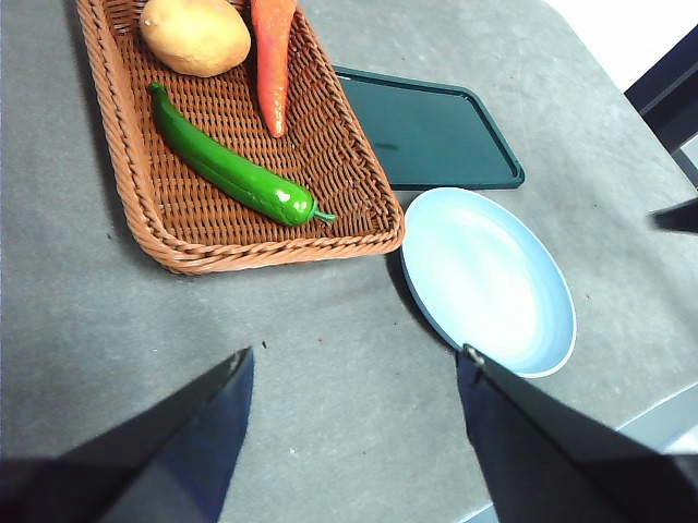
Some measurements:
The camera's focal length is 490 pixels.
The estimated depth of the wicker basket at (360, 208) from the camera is 0.39 m.
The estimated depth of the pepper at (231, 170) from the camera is 0.35 m.
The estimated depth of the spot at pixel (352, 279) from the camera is 0.40 m.
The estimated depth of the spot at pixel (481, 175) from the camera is 0.58 m.
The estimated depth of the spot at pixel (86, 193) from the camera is 0.33 m.
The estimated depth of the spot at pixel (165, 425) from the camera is 0.09 m.
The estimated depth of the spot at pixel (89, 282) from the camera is 0.30 m.
